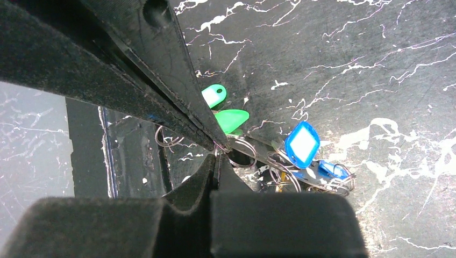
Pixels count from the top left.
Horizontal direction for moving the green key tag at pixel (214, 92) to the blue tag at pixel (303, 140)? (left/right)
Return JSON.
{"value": "right"}
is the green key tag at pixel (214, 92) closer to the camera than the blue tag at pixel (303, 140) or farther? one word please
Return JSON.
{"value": "farther"}
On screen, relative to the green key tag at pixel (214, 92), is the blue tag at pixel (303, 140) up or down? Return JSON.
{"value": "down"}
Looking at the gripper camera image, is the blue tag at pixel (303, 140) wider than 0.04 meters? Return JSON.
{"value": false}
